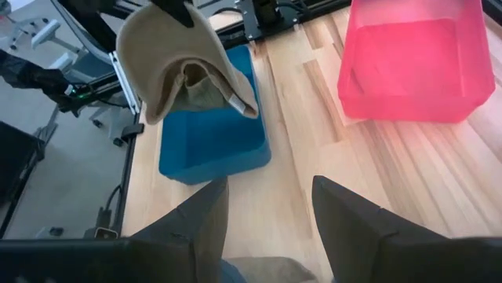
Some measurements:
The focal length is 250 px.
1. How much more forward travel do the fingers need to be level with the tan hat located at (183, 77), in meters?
~0.302 m
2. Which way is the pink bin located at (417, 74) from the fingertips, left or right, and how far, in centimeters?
Right: 27.6 cm
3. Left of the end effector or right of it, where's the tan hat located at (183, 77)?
Left
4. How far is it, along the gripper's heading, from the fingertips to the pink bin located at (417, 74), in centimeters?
~34.7 cm
